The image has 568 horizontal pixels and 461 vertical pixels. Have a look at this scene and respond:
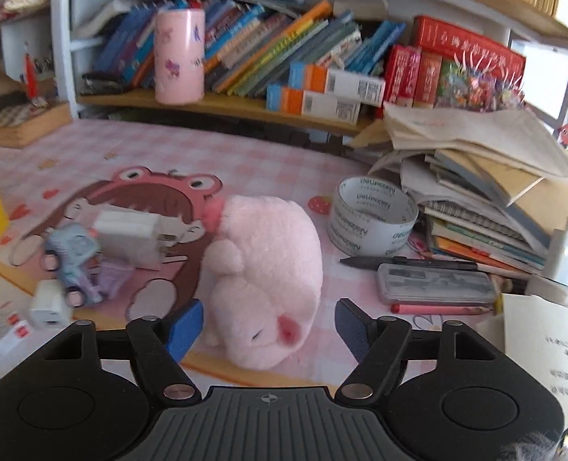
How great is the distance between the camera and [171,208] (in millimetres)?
293

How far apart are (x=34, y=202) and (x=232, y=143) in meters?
0.292

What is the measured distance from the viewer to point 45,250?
0.500 feet

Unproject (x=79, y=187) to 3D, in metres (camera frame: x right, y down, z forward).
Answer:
(-0.247, -0.053, 0.305)

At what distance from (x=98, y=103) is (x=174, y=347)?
0.616 metres

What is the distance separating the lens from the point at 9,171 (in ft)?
1.057

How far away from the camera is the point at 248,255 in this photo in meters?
0.163

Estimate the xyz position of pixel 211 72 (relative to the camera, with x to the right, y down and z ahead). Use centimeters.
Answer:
(-12.8, -28.9, 48.9)

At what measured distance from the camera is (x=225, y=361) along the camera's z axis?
17.6 centimetres

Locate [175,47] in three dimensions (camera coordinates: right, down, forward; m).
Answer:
(-0.164, -0.285, 0.387)

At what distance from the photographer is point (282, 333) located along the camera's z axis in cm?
14.9

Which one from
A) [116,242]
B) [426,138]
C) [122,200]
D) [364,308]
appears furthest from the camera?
[122,200]

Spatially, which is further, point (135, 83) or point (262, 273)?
point (135, 83)

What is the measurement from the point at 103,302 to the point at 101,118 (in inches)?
21.03

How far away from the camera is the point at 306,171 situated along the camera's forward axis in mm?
386

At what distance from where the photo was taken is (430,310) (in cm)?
22.1

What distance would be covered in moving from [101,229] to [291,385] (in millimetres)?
168

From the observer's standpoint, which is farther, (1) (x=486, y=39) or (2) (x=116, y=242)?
(1) (x=486, y=39)

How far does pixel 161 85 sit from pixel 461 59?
0.490 meters

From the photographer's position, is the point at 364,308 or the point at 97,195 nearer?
the point at 364,308

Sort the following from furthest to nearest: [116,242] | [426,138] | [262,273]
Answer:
1. [426,138]
2. [116,242]
3. [262,273]

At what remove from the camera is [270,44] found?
17.05 inches

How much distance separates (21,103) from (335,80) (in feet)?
2.621
